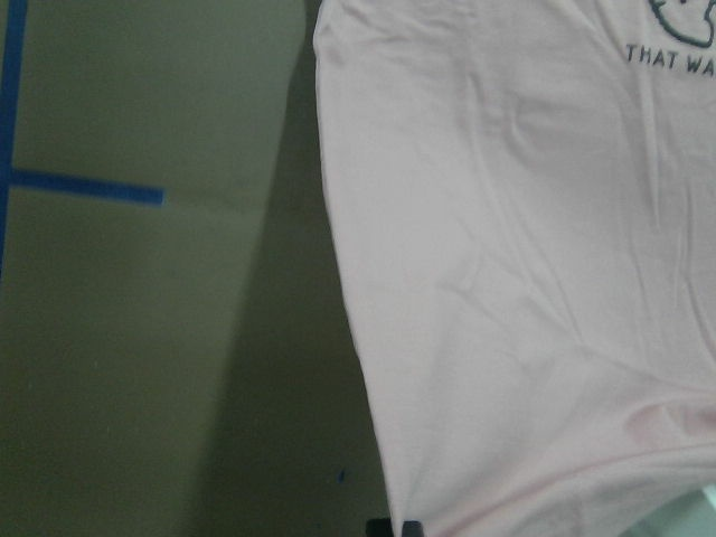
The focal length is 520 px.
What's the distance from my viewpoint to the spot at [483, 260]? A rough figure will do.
roughly 12 inches
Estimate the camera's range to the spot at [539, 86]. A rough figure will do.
roughly 12 inches
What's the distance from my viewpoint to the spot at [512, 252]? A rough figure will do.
roughly 12 inches
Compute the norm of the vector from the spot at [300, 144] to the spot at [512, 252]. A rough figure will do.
roughly 6 inches
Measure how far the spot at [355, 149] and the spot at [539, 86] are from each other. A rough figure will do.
roughly 5 inches
